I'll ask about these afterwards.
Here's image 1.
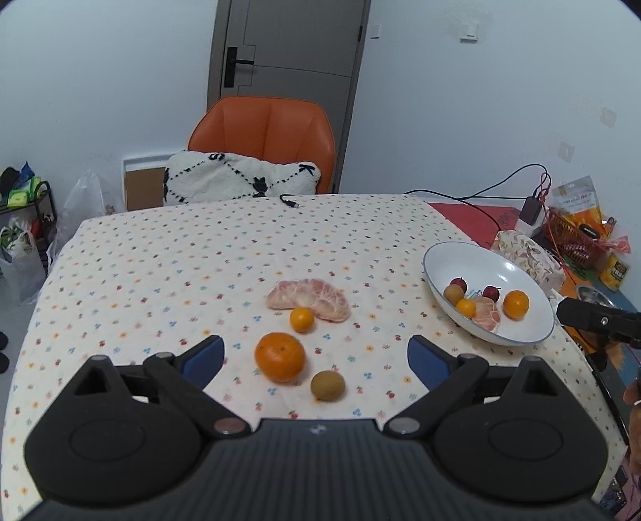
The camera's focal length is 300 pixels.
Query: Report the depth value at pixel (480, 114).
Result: Approximately 89.8cm.
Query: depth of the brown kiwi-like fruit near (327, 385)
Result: Approximately 22.5cm.
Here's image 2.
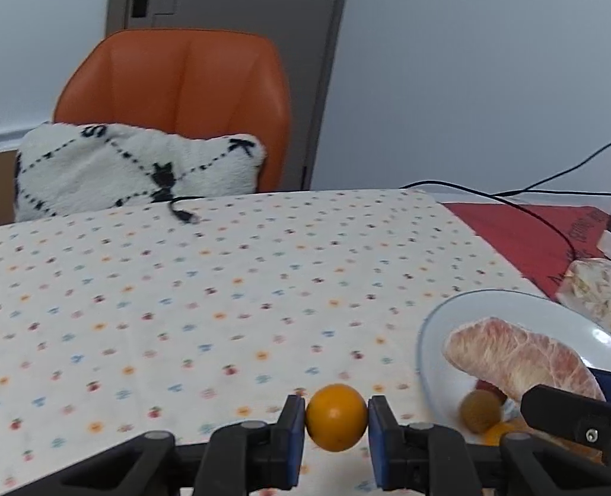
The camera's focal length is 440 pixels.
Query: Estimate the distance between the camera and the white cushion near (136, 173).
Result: Approximately 72.8cm.
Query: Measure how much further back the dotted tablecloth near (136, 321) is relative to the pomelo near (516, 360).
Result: Approximately 12.3cm.
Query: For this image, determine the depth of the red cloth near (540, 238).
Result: Approximately 52.9cm.
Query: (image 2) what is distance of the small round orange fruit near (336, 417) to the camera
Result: Approximately 14.0cm.
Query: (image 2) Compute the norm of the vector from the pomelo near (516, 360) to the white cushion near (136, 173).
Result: Approximately 70.0cm.
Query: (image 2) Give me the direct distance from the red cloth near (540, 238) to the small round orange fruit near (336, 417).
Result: Approximately 49.6cm.
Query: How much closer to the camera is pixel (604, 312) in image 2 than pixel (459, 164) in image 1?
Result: 71.7cm.
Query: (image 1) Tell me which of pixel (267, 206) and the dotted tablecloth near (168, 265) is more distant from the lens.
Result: Pixel (267, 206).
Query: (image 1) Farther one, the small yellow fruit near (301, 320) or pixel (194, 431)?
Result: The small yellow fruit near (301, 320).
